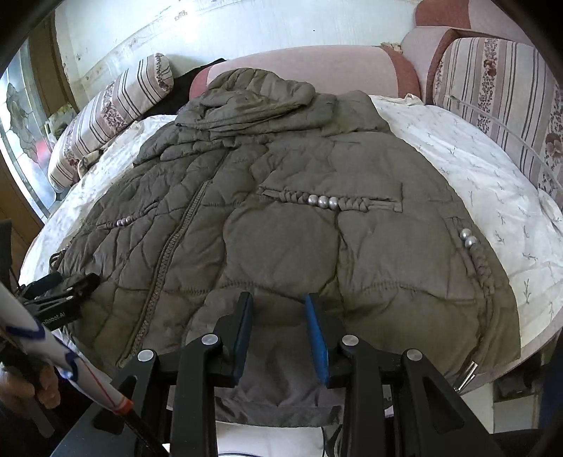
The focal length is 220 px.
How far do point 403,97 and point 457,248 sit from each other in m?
0.669

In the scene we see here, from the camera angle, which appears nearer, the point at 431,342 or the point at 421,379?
the point at 421,379

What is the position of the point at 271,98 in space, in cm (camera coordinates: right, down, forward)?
(-1.1, -25.9, 32.7)

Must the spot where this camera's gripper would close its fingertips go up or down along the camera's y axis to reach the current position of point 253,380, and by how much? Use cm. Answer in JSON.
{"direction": "down", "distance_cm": 3.3}

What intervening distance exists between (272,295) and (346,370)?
0.223 feet

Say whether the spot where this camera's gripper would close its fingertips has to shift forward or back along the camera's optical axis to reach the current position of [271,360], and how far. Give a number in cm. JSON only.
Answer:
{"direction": "back", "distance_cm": 3.1}

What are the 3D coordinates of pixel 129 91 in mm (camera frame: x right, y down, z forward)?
(-558, -566, 515)

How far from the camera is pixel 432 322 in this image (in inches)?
3.62

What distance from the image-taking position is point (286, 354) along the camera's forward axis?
99 mm

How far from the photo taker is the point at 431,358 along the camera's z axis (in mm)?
81

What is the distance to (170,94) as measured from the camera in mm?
633

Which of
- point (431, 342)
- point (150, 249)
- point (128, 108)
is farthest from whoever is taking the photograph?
point (128, 108)

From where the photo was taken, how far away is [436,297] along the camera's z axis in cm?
10.1

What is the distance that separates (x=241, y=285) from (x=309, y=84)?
0.390 metres

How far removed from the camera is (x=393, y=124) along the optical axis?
0.352m

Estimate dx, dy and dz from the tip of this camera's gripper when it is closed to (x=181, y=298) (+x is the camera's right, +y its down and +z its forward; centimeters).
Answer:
(-6.6, 0.1, 0.2)

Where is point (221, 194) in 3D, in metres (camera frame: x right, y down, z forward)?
(-0.058, -0.050, 0.214)

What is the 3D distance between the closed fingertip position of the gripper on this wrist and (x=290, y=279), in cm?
1.5

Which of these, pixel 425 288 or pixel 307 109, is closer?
pixel 425 288

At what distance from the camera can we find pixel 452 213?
145mm

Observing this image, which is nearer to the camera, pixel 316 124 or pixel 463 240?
pixel 463 240

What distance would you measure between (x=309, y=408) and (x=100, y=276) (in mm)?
221

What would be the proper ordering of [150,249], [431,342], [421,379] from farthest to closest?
1. [150,249]
2. [431,342]
3. [421,379]

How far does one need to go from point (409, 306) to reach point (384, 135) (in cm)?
25.7

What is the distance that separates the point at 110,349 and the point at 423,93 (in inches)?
37.01

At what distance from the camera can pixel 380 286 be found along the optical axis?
0.383 ft

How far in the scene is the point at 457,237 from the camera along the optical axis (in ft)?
0.412
